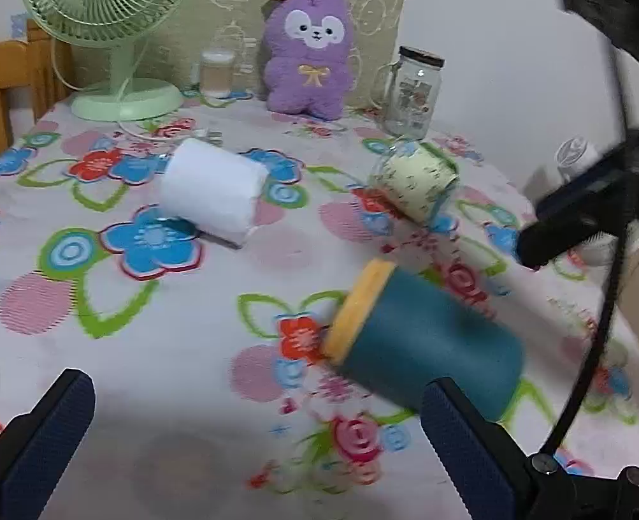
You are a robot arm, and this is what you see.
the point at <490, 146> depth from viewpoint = 31 inches
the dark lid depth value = 20 inches
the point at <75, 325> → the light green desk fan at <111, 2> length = 14 inches
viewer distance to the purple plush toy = 20 inches
